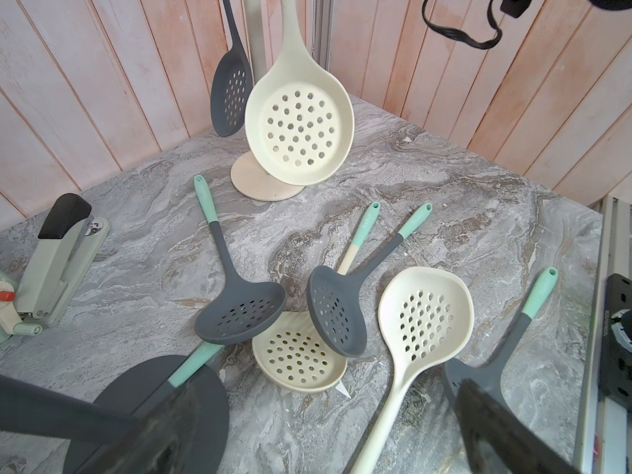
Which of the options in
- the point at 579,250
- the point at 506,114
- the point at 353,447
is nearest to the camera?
the point at 353,447

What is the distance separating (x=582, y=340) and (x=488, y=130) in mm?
435

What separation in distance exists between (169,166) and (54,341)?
28.8 cm

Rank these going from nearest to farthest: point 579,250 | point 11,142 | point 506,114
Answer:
point 11,142 → point 579,250 → point 506,114

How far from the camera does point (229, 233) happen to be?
1.317ft

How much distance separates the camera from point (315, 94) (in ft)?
0.885

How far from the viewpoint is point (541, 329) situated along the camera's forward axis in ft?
1.108

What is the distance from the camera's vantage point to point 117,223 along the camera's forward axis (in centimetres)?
40.2

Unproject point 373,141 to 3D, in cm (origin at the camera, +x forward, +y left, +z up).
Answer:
(57.0, -12.4, 19.2)

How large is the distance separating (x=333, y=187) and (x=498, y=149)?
0.415 m

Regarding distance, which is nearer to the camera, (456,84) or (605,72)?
(605,72)

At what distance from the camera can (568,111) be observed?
19.15 inches

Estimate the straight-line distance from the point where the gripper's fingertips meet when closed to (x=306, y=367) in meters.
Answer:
0.193

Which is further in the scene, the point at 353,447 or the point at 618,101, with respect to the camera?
the point at 618,101

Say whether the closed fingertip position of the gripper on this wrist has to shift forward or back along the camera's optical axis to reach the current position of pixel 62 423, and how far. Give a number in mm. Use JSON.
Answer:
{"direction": "forward", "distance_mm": 57}

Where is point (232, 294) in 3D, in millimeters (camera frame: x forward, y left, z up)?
(339, 105, -68)

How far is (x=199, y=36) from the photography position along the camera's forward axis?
49.3cm

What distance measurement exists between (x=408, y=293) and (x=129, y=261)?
0.370m

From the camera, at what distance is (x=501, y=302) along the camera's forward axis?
0.358 metres

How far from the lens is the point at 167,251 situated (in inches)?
14.85

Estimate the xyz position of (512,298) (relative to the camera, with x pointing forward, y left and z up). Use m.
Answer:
(0.362, -0.278, -0.082)

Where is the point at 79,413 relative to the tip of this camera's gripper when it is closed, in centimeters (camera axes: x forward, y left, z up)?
(6.7, 14.4, -4.6)

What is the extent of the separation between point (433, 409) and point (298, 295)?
0.193 meters

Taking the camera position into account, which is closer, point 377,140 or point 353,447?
point 353,447

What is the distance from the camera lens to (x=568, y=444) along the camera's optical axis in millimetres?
265

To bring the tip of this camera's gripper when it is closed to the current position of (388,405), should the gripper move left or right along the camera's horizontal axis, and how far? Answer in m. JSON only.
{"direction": "right", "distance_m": 0.072}

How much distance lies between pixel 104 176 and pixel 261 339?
0.413 meters
